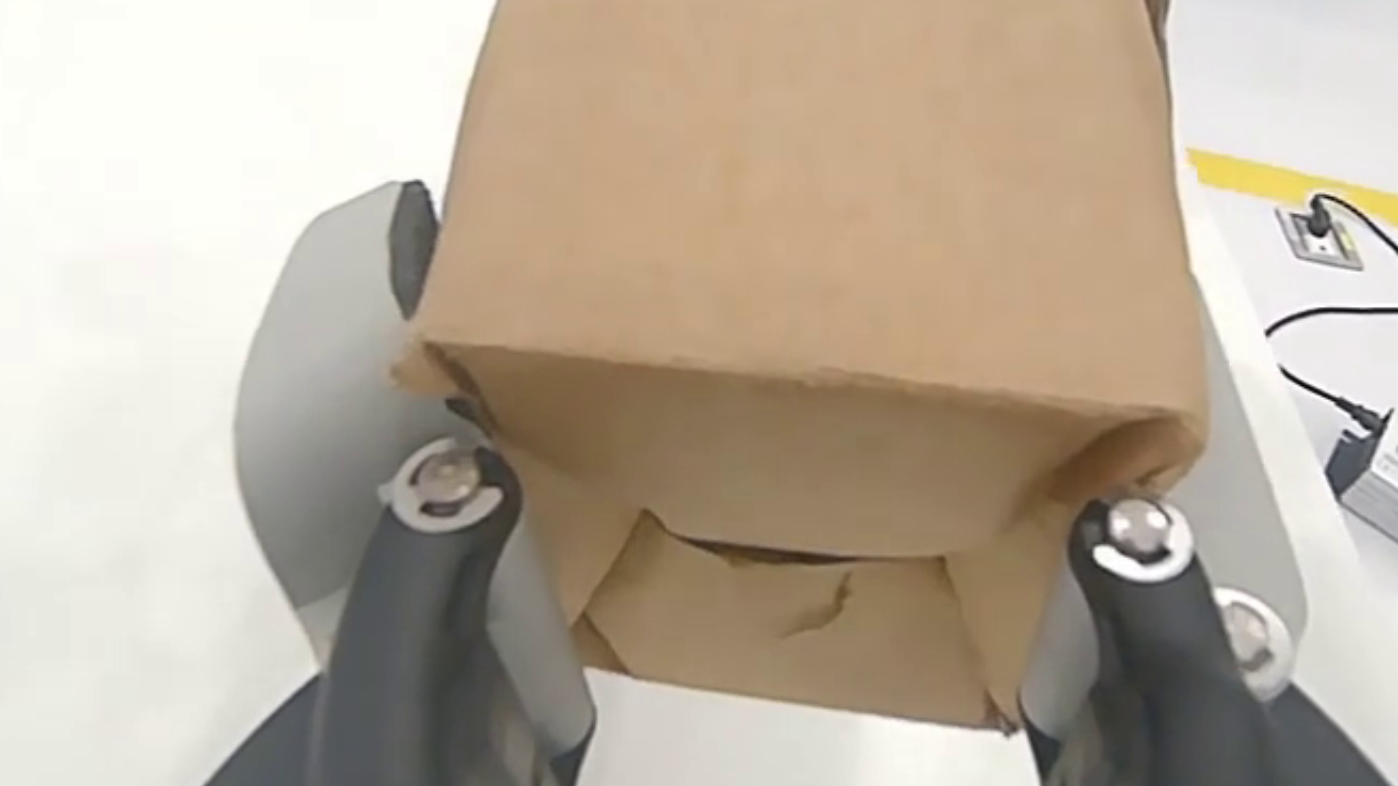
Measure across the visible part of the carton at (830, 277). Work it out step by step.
Real size ≈ 7.2 cm
Opposite edges: (444, 216), (1201, 336)
Size in pixels = √((1201 − 444)² + (336 − 216)²) = 766 px
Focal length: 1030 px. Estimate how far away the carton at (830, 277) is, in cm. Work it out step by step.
Depth = focal length × real size / size in pixels = 1030 × 7.2 / 766 = 9.7 cm
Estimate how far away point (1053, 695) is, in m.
0.094
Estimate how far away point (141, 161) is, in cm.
36.8
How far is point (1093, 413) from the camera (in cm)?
9.1
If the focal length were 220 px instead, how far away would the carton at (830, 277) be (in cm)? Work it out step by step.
Depth = focal length × real size / size in pixels = 220 × 7.2 / 766 = 2.1 cm
